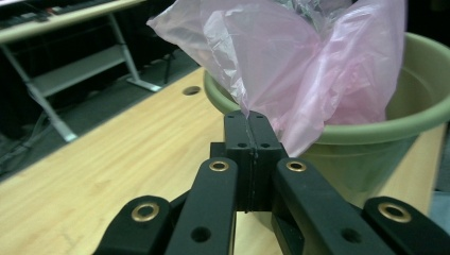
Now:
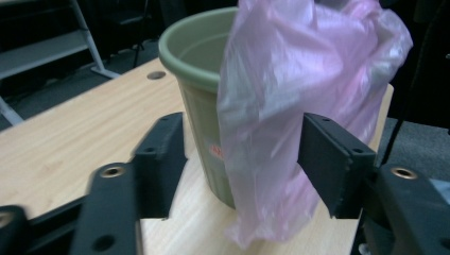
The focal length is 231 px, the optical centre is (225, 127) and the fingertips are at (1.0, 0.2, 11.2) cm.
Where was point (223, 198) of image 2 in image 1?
[266, 223]
